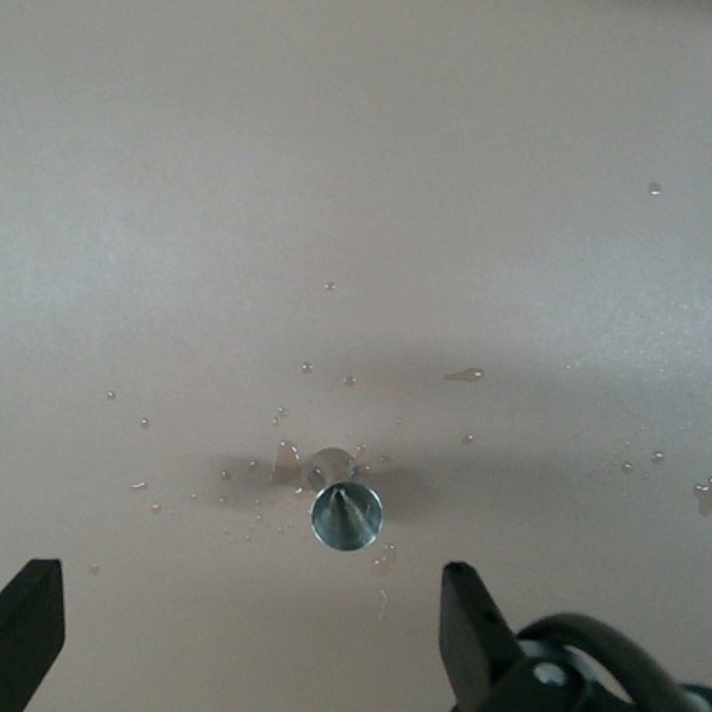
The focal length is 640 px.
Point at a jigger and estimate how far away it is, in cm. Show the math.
Location: (348, 517)
Edge pixels: (310, 515), (381, 515)
Apparent span = 381 − 310 = 71 px
Real span ≈ 4.8 cm
Distance = focal length × real span / apparent span = 640 × 4.8 / 71 = 43.3 cm
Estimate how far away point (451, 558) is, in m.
0.55
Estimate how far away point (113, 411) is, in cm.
53.2
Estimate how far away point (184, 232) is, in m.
0.52
